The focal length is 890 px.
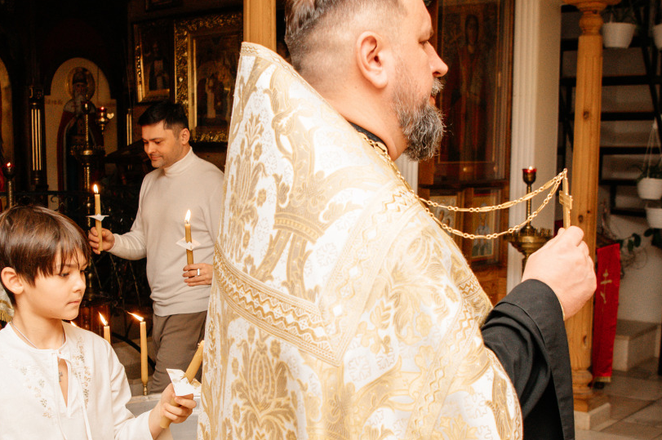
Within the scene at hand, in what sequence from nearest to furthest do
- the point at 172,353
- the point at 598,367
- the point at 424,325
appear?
the point at 424,325
the point at 172,353
the point at 598,367

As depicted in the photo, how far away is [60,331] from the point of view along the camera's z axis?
6.92 ft

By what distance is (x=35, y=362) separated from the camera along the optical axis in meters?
2.01

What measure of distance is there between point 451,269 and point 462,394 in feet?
0.59

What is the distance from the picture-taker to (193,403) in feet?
7.02

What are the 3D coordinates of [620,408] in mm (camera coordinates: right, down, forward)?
(2231, 1469, 7067)

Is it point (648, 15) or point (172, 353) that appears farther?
point (648, 15)

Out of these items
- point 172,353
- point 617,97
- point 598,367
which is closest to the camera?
point 172,353

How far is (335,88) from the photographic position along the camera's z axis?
1.46 meters

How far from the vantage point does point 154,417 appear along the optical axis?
213 centimetres

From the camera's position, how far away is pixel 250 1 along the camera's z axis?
4.56 meters

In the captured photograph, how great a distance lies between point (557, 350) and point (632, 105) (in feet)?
27.5

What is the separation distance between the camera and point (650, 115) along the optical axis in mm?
8665

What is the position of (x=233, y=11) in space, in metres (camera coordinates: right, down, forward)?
(-0.87, -1.81, 7.92)

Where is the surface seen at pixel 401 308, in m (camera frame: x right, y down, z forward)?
(0.09, 0.12, 1.19)

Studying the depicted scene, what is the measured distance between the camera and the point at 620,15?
8139 millimetres

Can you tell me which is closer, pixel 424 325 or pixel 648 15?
pixel 424 325

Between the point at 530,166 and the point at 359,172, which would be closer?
the point at 359,172

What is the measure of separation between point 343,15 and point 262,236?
1.30ft

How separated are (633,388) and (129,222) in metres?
4.57

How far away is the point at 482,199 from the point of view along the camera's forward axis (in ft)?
21.0

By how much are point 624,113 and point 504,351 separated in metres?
7.93

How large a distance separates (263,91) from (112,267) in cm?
623
